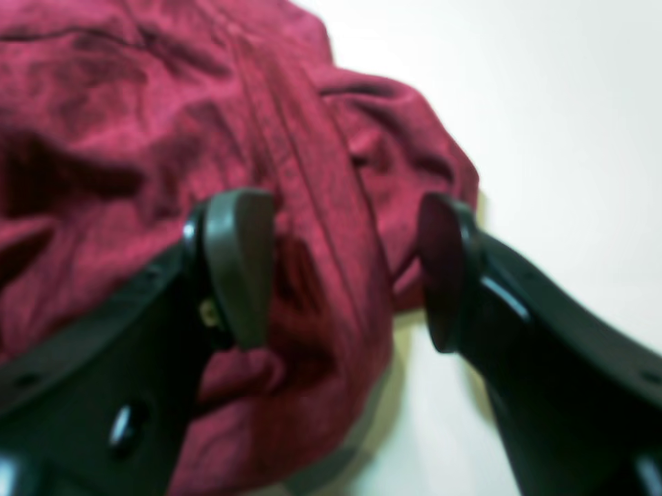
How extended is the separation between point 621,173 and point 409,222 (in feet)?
0.28

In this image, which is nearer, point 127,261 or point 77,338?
point 77,338

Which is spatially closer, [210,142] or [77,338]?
[77,338]

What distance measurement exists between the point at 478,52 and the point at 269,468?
17.0 centimetres

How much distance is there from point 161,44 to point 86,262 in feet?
0.27

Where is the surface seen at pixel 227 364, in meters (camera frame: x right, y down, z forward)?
(-0.030, 0.034, 0.111)

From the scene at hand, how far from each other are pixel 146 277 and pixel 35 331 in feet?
0.22

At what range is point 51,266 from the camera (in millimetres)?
123

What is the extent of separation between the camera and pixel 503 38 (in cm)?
15.4

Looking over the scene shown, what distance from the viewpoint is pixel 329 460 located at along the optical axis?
0.13 meters

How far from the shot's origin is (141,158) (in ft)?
0.40

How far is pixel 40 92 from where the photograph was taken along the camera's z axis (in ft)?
0.40

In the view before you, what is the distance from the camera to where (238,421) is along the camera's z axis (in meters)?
0.11

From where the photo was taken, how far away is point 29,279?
0.12 metres

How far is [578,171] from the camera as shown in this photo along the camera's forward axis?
136 millimetres

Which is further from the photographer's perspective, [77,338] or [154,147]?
[154,147]

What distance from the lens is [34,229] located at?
12.4 cm

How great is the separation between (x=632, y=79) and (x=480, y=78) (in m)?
0.06

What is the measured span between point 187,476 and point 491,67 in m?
0.18

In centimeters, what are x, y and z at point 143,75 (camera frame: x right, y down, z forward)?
(-6.6, -6.1, 13.5)

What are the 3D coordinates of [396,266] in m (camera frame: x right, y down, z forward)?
(0.021, 0.006, 0.118)
